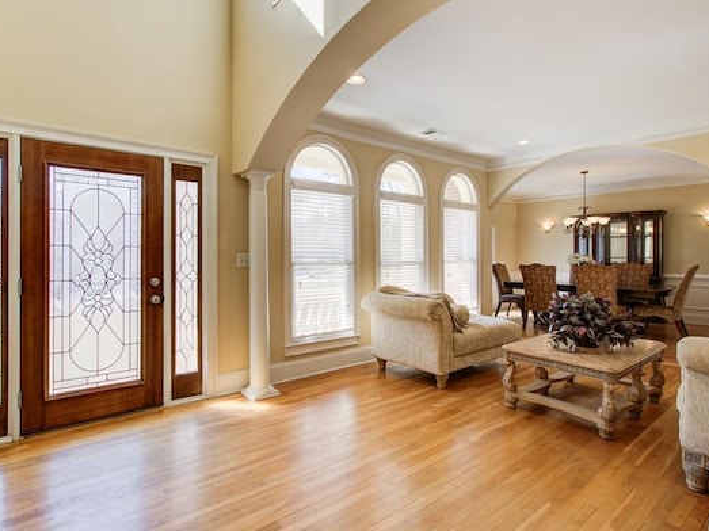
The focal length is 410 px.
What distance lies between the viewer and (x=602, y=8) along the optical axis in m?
2.66

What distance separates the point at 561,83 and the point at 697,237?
5.67m

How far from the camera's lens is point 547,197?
9.43 m

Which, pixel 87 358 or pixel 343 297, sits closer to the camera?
pixel 87 358

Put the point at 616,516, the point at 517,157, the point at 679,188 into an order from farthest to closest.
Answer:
the point at 679,188 > the point at 517,157 > the point at 616,516

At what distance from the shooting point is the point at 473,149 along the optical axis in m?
5.74

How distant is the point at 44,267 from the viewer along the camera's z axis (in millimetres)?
2691

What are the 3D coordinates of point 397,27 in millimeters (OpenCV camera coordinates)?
(229, -1286, 2229)

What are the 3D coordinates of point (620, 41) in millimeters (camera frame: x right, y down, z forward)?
(1877, -1597, 3038)

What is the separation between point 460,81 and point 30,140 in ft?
11.0

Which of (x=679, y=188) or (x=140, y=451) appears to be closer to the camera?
(x=140, y=451)

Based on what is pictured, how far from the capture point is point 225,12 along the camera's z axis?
3.53 m

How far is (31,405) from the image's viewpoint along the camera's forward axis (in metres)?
2.67

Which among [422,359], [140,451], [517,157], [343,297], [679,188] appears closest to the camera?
[140,451]

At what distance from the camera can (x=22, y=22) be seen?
8.39ft

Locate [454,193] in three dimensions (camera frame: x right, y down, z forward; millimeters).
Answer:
(1457, -1071, 6174)

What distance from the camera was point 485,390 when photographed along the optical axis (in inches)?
150

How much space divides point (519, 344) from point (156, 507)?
9.09 ft

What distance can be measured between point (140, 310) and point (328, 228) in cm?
209

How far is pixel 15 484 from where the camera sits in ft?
7.00

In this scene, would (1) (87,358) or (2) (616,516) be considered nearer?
(2) (616,516)

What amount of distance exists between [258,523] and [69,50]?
3.21 m

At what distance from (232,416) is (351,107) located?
3029 mm
